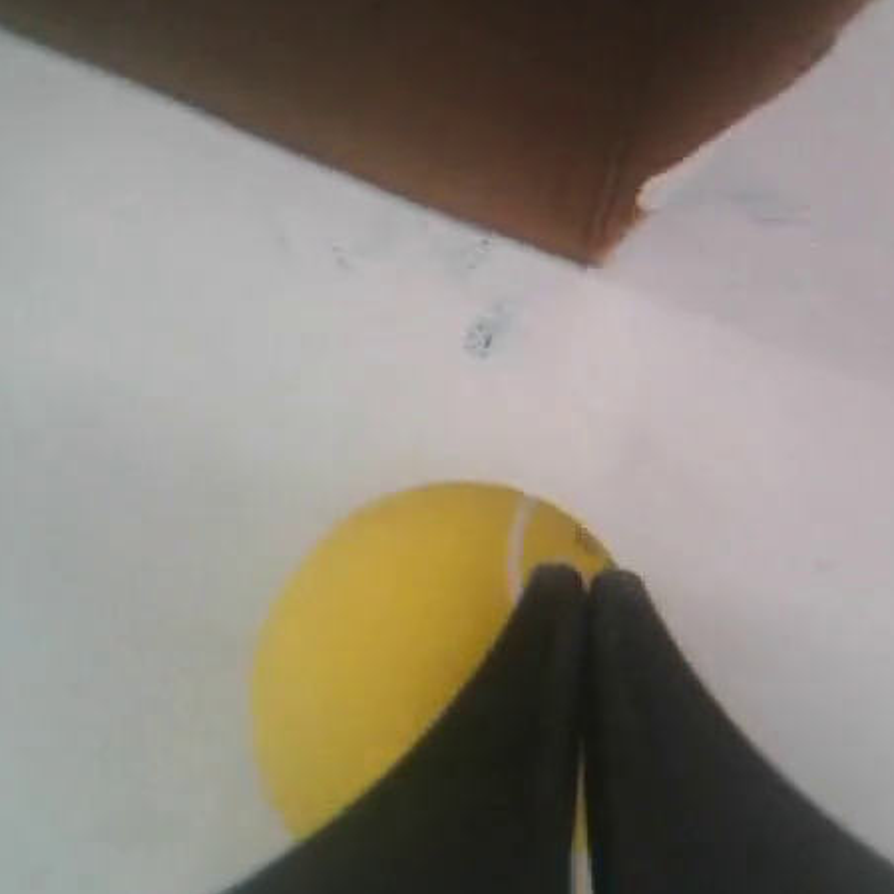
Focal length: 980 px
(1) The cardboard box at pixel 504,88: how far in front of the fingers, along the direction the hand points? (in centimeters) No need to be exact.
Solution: 12cm
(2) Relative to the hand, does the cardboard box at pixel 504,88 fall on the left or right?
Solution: left
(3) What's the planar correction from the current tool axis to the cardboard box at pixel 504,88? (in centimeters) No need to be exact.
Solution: 2cm left, 6cm up
